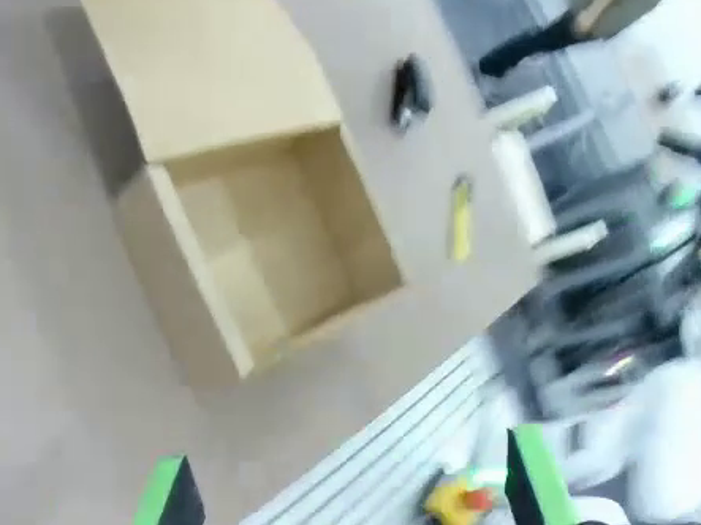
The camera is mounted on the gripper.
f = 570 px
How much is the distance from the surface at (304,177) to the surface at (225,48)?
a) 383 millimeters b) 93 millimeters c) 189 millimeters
c
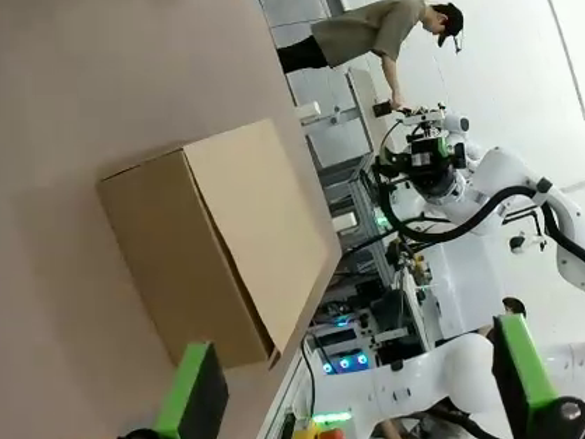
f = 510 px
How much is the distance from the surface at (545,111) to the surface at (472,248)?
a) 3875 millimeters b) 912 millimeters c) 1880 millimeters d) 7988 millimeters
c
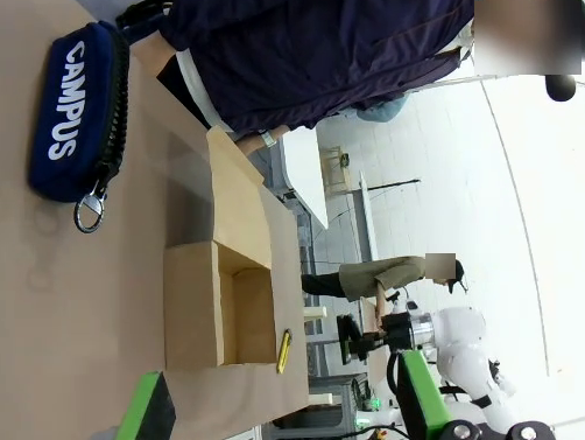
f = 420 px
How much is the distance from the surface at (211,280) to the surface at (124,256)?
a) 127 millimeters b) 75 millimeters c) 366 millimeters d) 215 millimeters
a
